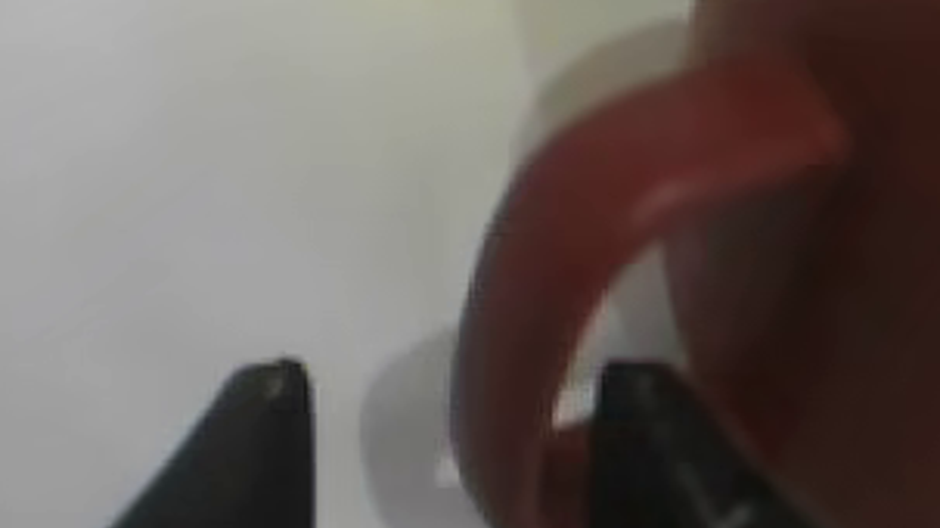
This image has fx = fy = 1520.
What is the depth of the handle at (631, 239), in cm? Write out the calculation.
Real size ~ 5.1 cm
Edges: (465, 483), (754, 60)
Size in pixels = sqrt((754 - 465)**2 + (483 - 60)**2) = 512 px
Depth = focal length * real size / size in pixels = 1520 * 5.1 / 512 = 15.1 cm
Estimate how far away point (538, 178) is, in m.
0.144
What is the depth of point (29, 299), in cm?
21.7
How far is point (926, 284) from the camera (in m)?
0.143
